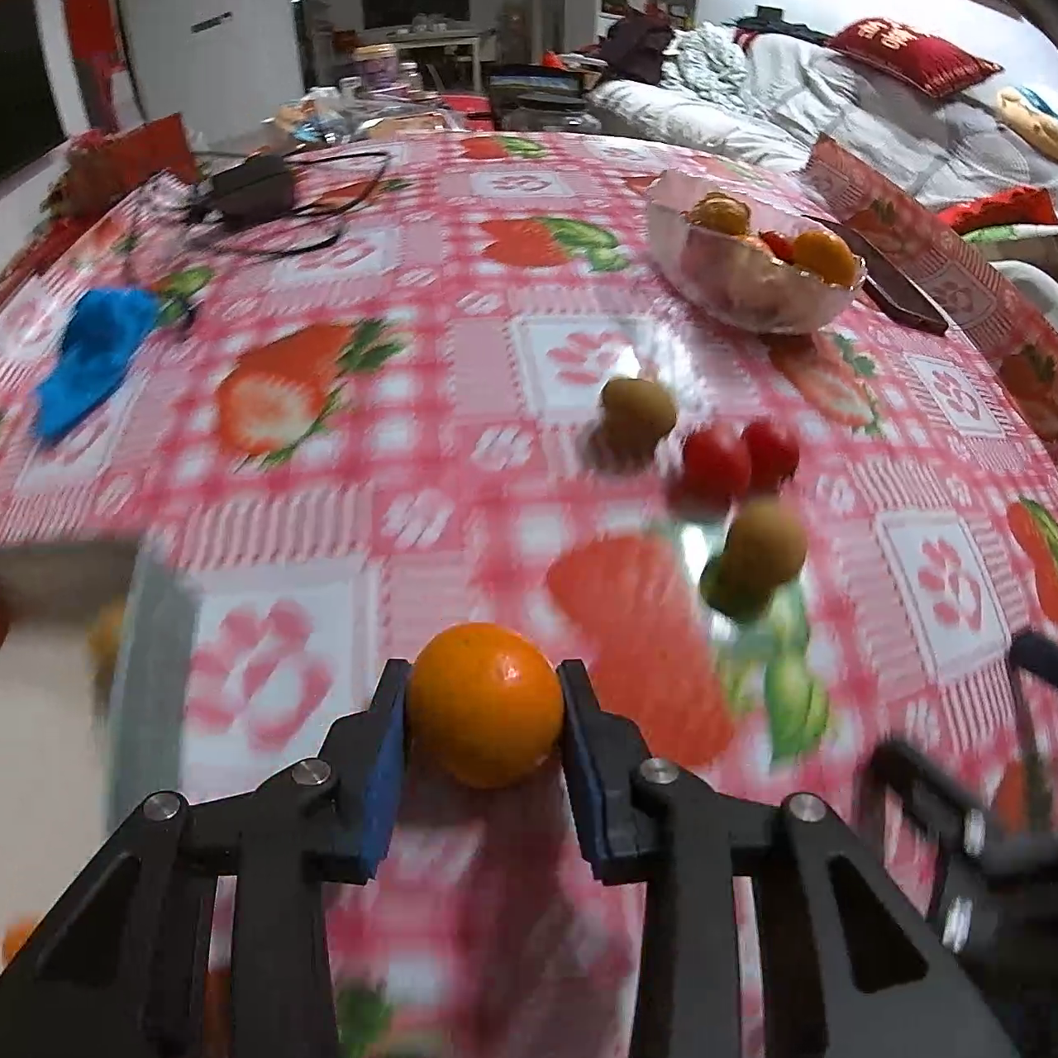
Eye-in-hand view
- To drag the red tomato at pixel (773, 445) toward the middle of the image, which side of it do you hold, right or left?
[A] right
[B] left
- B
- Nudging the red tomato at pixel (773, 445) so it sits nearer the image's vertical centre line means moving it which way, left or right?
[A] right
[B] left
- B
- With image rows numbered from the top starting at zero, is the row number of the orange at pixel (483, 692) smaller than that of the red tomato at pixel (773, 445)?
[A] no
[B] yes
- A
